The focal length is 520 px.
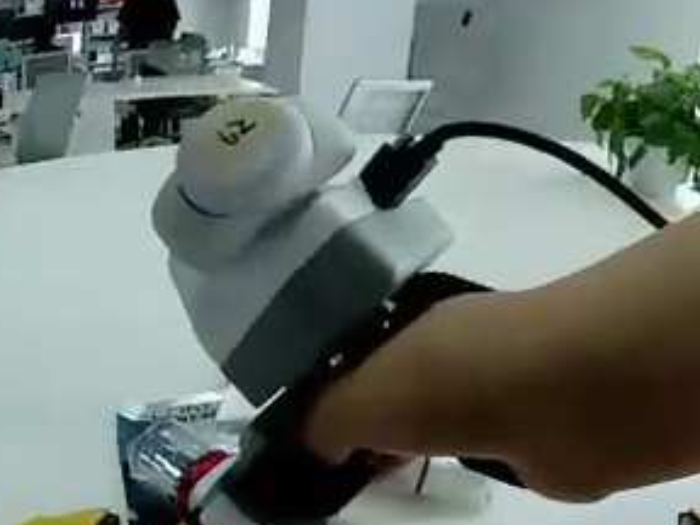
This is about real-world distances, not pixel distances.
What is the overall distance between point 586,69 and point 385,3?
4.263 feet

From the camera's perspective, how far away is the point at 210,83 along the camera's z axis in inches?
108.01

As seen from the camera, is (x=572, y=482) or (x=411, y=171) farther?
(x=411, y=171)

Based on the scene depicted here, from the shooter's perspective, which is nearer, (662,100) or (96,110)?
(662,100)

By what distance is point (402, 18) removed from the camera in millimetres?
3012

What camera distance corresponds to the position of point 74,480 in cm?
26.0

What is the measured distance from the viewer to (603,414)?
9.8 centimetres

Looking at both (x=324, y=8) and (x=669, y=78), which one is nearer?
(x=669, y=78)

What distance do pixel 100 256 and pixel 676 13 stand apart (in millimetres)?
2850

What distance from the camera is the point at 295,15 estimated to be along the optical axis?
2843mm

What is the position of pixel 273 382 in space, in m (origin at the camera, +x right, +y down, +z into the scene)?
(-0.022, 0.034, 0.144)

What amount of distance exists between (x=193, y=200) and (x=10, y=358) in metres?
0.35

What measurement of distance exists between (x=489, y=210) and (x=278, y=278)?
69.7cm

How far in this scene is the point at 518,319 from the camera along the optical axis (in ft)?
0.37

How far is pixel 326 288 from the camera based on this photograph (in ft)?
0.43

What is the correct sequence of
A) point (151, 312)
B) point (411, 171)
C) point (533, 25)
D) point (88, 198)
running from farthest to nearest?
point (533, 25) → point (88, 198) → point (151, 312) → point (411, 171)

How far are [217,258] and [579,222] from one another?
0.76 m

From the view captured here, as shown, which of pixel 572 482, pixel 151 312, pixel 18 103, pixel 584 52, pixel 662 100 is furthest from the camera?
pixel 584 52

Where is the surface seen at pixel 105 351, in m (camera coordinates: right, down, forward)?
(-0.203, 0.070, 0.385)

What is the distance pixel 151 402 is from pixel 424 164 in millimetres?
281

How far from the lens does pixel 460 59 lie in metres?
3.60

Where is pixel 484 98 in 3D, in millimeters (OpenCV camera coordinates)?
(943, -1185, 3458)

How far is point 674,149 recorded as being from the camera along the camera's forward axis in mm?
891
